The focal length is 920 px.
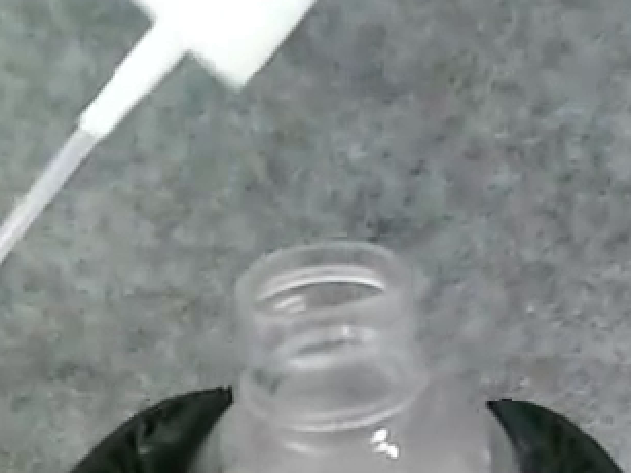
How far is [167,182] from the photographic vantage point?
0.477 ft

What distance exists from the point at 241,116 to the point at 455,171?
0.035 m

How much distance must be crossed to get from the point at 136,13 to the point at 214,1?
0.021 meters

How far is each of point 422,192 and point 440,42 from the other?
0.93 inches

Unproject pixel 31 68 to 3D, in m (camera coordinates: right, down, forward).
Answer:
(-0.041, -0.024, 0.140)

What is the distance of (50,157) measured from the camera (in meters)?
0.144

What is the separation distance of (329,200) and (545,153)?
3.6 centimetres

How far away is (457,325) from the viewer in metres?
0.155

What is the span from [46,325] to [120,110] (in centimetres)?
3.6

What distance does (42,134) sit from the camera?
0.468 ft

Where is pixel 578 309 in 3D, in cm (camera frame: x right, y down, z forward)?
(4.5, 1.2, 15.6)

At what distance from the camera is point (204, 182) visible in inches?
5.74

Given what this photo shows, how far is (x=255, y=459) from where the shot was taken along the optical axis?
127 mm

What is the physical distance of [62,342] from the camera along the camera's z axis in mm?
150

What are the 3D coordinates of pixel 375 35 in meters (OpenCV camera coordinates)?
(0.009, -0.031, 0.142)

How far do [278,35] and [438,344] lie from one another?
5.9 centimetres

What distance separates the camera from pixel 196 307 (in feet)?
0.494

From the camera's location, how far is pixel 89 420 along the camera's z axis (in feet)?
0.504
